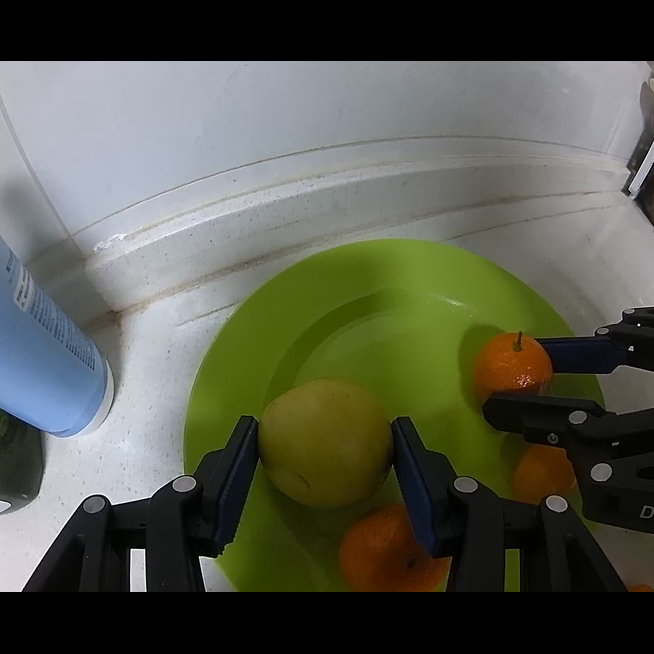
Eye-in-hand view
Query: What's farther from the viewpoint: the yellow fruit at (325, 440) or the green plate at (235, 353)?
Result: The green plate
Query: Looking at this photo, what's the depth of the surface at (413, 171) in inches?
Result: 7.7 in
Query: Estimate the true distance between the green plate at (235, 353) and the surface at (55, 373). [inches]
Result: 3.5 in
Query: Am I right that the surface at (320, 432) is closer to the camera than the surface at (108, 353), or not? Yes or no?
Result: Yes
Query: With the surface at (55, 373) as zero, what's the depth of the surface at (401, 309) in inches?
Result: 2.9 in
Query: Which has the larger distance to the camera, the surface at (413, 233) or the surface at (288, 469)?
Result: The surface at (413, 233)
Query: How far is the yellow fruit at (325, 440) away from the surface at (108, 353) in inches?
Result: 6.2 in
